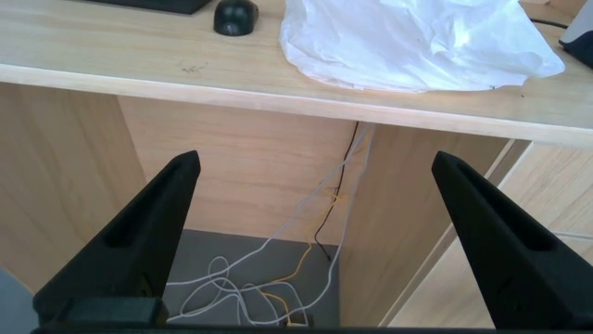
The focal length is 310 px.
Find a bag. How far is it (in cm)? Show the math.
Pixel: (418, 37)
Edges: (282, 46), (549, 46)
Size in the image = 549 - 282 = 267 px
Physical size ≈ 23.4 cm
Distance from the camera = focal length * physical size / size in the image = 310 * 23.4 / 267 = 27.2 cm
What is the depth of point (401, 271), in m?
0.57
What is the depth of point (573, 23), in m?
0.43
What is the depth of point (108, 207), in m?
0.88
